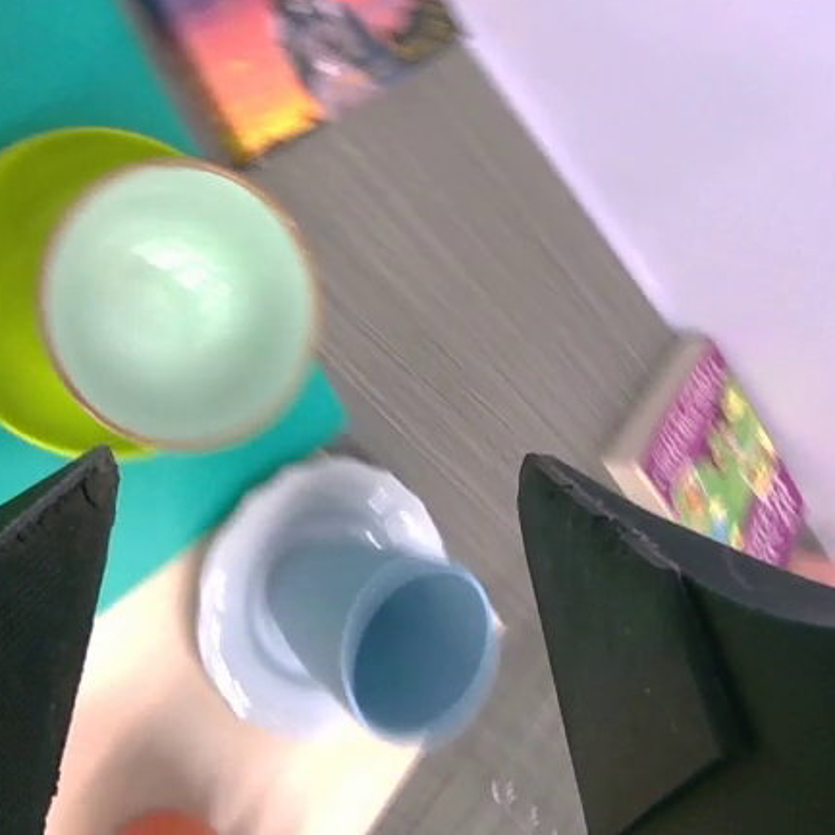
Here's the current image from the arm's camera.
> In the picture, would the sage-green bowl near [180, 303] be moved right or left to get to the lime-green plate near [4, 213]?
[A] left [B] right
[A] left
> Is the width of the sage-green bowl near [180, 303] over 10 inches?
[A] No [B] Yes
[A] No
